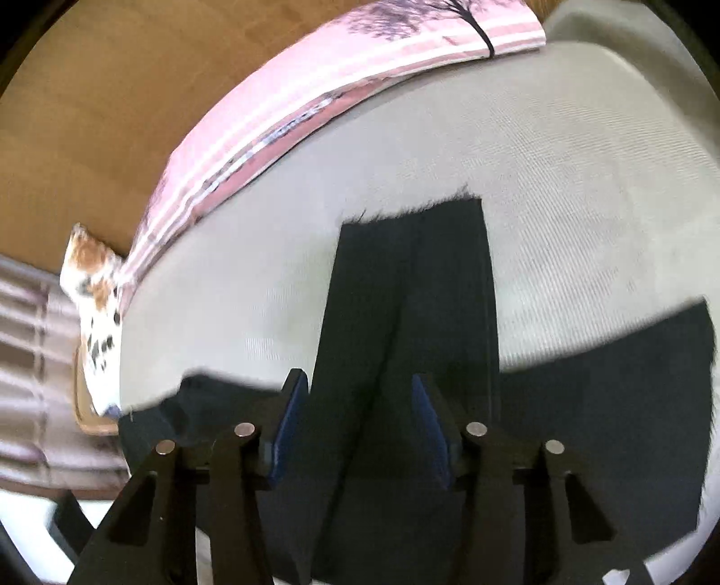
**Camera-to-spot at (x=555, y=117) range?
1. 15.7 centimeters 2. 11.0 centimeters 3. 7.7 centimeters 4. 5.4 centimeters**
1

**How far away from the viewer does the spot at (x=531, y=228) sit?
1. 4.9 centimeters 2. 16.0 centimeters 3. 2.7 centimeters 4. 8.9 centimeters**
2

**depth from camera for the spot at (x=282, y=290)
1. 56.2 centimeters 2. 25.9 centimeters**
2

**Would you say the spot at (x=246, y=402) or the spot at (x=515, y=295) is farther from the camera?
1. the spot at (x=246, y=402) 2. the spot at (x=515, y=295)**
1

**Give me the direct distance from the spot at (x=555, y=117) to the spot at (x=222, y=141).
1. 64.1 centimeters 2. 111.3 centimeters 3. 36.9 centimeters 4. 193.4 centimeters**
3

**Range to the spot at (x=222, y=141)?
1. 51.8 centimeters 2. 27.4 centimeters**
2

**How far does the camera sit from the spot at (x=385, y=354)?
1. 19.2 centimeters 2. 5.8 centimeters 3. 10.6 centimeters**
1

